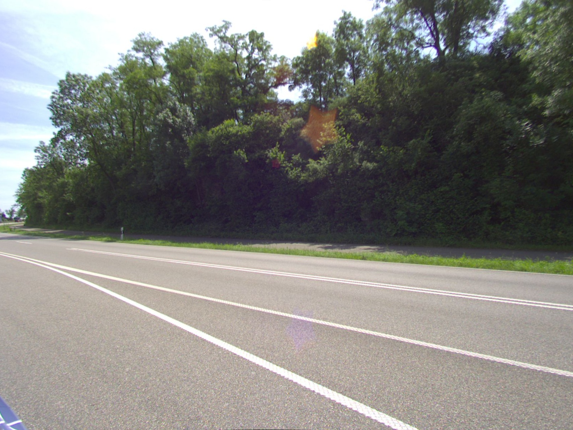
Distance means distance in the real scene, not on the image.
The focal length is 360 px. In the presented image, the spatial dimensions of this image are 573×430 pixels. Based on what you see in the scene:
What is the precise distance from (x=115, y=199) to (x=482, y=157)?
1525 inches

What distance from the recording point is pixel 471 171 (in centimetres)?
1819

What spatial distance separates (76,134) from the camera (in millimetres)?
37778

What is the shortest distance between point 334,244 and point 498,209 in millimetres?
8359

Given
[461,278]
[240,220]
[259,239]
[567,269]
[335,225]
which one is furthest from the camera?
[240,220]

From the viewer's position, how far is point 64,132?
4121 cm

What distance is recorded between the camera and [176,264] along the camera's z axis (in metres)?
11.9

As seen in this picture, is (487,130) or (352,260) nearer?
(352,260)

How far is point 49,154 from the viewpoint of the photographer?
202ft

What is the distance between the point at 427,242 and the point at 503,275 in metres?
9.61

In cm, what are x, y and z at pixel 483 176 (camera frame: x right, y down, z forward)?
(965, -183, 1805)

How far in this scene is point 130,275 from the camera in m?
9.38

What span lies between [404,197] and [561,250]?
7005 mm

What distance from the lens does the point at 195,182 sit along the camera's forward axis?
31.2 metres

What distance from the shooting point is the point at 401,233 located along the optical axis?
1955 centimetres

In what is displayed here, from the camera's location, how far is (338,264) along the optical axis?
1136cm

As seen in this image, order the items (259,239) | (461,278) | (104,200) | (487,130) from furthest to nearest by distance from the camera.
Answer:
(104,200), (259,239), (487,130), (461,278)

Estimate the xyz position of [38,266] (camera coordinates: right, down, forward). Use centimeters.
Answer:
(-836, 169, 1163)

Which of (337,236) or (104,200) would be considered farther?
(104,200)

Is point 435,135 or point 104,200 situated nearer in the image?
point 435,135

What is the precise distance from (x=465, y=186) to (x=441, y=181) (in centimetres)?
143

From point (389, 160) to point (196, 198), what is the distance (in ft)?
69.7

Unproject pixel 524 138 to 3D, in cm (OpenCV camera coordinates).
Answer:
(1102, -347, 1717)
